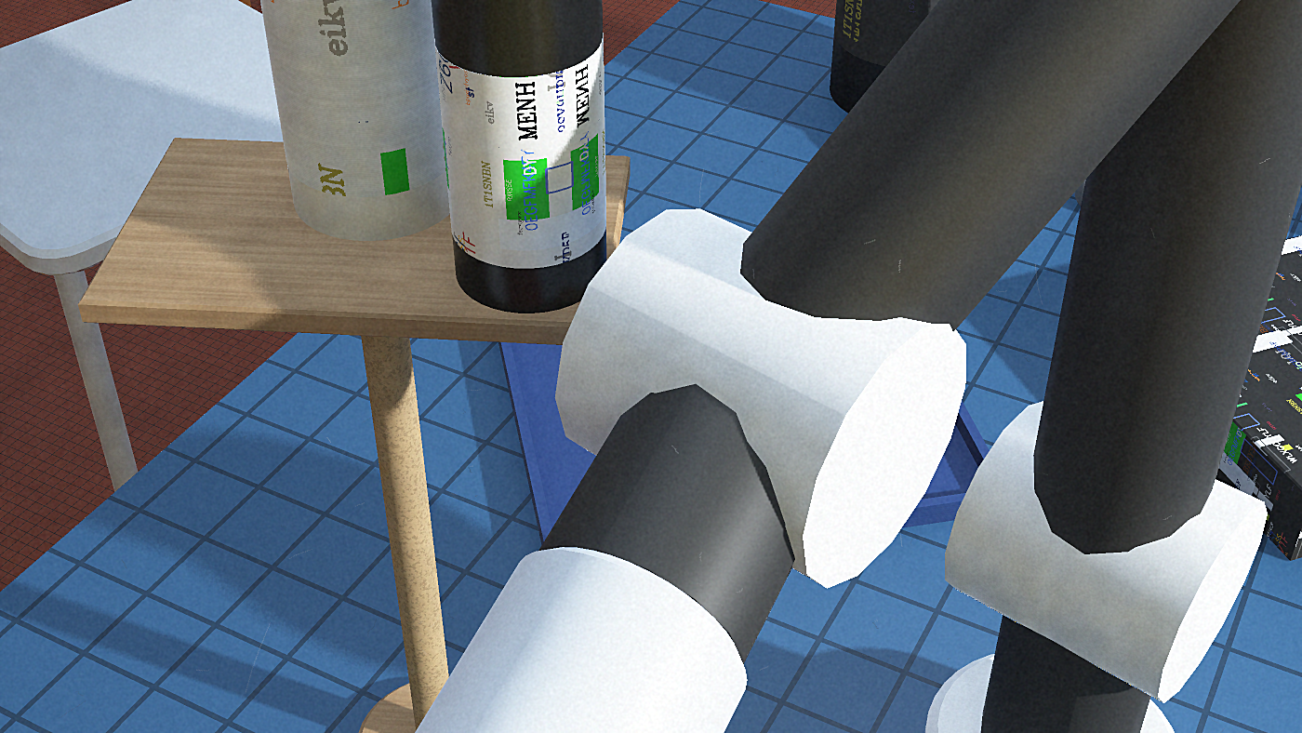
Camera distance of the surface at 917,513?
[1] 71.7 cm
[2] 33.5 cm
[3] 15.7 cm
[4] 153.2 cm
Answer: [1]
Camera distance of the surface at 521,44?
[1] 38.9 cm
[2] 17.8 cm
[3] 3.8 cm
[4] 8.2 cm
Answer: [1]
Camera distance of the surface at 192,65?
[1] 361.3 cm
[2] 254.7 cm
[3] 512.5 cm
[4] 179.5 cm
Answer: [4]
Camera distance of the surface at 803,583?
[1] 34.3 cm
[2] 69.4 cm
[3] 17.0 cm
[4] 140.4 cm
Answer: [2]
